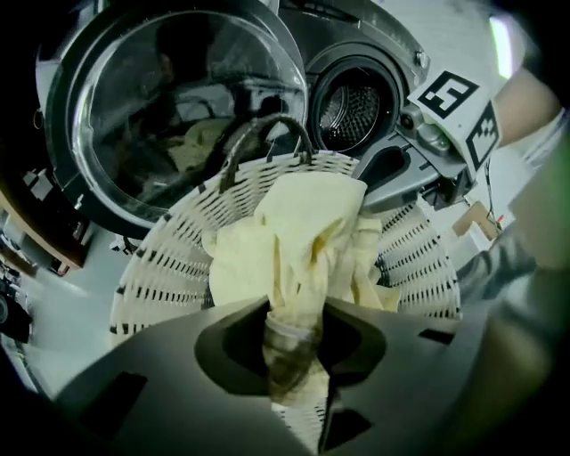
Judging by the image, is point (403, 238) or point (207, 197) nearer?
point (207, 197)

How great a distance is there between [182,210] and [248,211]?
102 mm

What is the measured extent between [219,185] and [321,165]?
0.17 meters

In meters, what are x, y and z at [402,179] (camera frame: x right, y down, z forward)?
(0.119, -0.050, 0.105)

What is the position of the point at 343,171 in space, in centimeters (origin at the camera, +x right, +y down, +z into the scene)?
(11.3, -11.1, 23.3)

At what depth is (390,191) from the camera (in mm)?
114

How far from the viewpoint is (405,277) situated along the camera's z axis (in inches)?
8.17

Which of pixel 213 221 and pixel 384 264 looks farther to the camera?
pixel 384 264

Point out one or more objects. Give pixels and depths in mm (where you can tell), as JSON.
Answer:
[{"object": "dark handle arching", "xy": [280, 118], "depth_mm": 124}, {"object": "garment", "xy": [294, 236]}, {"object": "basket", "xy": [159, 267]}]

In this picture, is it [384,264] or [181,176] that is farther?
[384,264]

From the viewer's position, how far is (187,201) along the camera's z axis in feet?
0.35

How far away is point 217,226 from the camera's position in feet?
0.54

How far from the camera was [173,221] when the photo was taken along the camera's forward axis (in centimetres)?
10.2

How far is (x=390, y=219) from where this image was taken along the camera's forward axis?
0.832 ft

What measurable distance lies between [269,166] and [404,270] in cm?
31.6

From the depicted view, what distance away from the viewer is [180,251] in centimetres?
12.2

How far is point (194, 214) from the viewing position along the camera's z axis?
12.1 centimetres

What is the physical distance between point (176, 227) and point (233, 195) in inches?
2.90
